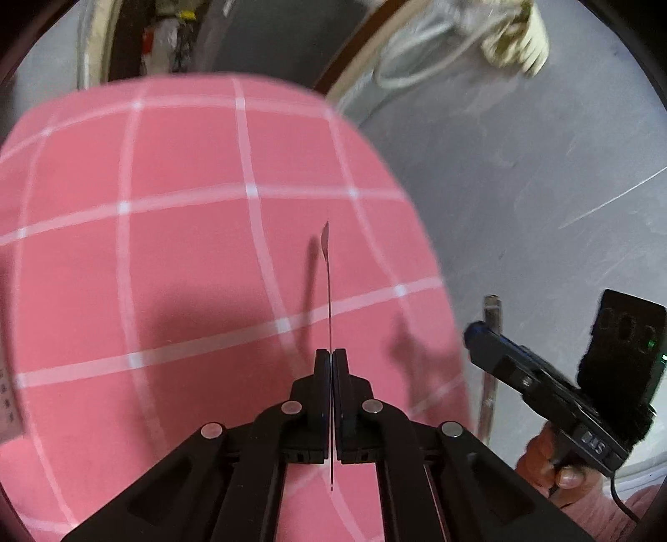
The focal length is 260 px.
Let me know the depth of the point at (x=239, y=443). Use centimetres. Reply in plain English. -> Seen from the camera, the point at (x=239, y=443) lies at a depth of 6.6 cm.
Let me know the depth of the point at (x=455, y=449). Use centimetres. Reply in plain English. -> Seen from the camera, the point at (x=455, y=449) lies at a depth of 5.7 cm.
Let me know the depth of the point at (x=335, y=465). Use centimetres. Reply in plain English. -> Seen from the camera, the point at (x=335, y=465) lies at a depth of 17.0 cm.
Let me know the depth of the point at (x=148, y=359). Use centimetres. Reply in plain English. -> Seen from the camera, the point at (x=148, y=359) lies at a depth of 13.5 cm.
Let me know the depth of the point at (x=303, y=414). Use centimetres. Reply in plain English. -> Seen from the camera, the point at (x=303, y=414) lies at a depth of 7.8 cm.
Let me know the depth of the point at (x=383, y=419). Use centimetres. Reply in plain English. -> Seen from the camera, the point at (x=383, y=419) lies at a depth of 7.3 cm.
